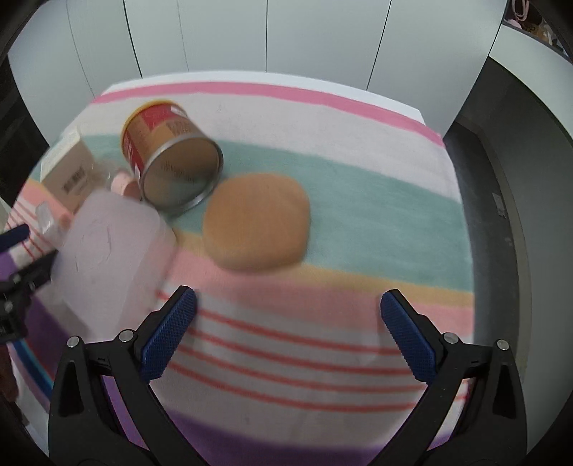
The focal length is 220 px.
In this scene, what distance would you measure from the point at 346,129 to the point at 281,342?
7.16 inches

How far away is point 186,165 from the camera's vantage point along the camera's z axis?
113mm

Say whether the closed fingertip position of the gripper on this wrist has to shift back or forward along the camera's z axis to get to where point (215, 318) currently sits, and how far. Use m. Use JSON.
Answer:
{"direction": "back", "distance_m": 0.021}

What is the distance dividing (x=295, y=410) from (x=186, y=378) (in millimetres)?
61

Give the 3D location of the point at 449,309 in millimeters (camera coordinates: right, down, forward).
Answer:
(112, 57, 114)

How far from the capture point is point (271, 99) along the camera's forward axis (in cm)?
20.7

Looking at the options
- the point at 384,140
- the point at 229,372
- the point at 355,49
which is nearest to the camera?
the point at 229,372

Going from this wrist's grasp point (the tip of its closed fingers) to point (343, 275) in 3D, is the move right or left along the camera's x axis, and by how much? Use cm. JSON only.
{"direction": "right", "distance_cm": 3.1}

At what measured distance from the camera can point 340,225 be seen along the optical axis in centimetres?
13.9

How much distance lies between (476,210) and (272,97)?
3.434ft

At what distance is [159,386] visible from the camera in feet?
0.278

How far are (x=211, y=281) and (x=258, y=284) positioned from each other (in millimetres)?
27

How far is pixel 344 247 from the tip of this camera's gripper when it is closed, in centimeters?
4.1

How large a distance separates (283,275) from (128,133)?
133 millimetres

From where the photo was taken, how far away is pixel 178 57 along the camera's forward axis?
830 millimetres

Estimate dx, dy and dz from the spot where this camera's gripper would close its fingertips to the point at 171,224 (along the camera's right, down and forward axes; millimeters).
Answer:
(-78, -38, 3)

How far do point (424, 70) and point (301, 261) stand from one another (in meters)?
0.971

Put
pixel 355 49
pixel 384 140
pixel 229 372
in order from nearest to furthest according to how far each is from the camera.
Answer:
1. pixel 229 372
2. pixel 384 140
3. pixel 355 49

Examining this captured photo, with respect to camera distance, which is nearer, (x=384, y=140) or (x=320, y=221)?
(x=320, y=221)

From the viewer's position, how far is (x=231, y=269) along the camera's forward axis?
0.119 m

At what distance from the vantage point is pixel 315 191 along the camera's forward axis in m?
0.151

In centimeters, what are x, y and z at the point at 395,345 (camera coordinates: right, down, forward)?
(6.3, 7.0, 10.4)

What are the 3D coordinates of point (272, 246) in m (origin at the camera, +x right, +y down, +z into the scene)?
(-0.008, 0.011, 0.115)

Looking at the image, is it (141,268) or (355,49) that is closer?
(141,268)

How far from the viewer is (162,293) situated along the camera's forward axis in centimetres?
11.2

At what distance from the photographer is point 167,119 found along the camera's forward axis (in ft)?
0.343
